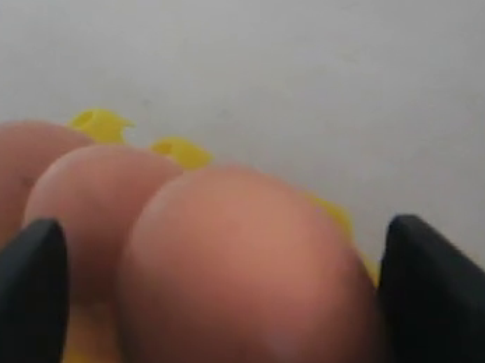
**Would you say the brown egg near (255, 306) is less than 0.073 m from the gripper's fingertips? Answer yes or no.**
yes

